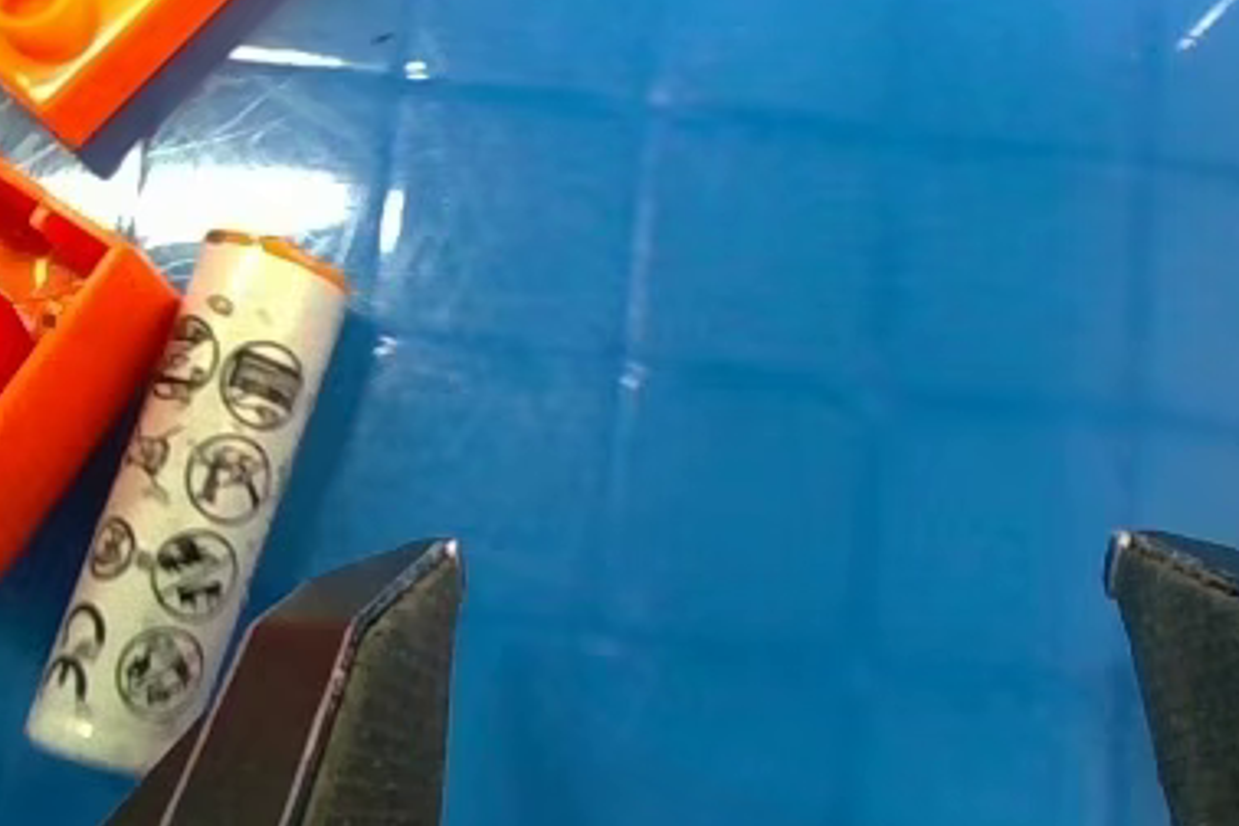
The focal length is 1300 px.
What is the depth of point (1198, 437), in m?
0.133
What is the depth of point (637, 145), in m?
0.135
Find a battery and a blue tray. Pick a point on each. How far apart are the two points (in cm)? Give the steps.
Battery: at (158, 598), depth ≈ 11.2 cm
Blue tray: at (863, 201), depth ≈ 13.5 cm
Difference across the image ≈ 7.7 cm
Depth difference = 13.5 − 11.2 = 2.3 cm
Total distance = √(difference across the image² + depth difference²) = √(7.7² + 2.3²) = 8.0 cm
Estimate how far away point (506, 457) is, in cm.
12.8
